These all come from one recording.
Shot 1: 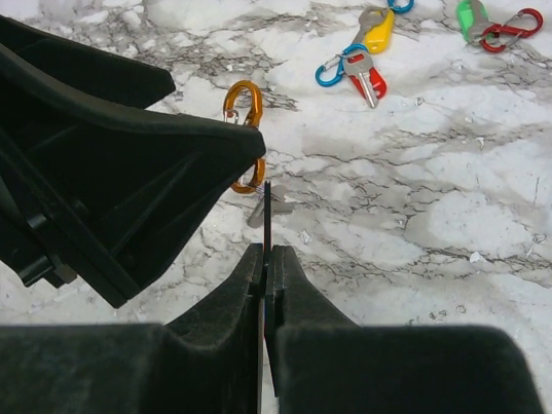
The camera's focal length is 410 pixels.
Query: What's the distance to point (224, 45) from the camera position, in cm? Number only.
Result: 40.9
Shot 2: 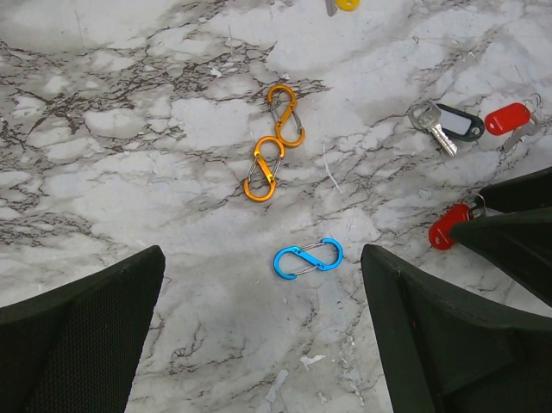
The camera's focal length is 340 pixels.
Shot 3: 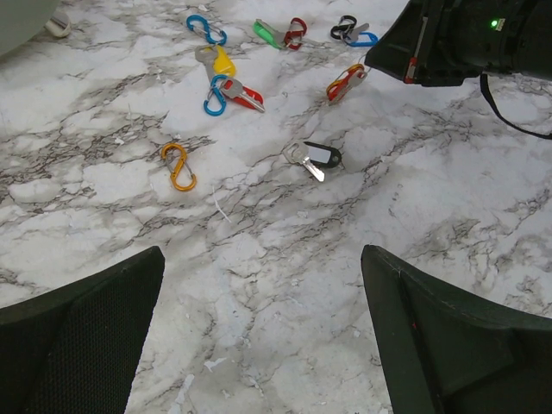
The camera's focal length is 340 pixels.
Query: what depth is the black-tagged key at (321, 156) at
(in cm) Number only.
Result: 35.2
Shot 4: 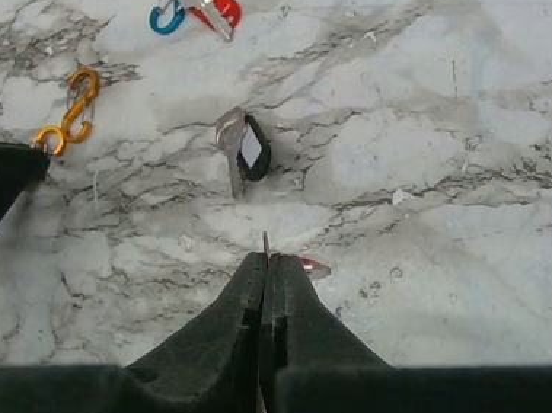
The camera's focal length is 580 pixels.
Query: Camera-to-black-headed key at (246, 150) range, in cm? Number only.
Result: 31.0
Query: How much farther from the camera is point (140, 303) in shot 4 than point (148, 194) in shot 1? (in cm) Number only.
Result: 19.3
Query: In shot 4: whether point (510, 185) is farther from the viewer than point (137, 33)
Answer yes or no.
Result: no
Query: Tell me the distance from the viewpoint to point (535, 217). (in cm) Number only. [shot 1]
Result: 27.1
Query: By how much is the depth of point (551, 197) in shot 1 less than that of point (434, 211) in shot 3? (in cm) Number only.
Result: 10.3
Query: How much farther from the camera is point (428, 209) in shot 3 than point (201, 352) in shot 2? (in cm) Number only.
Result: 15.4
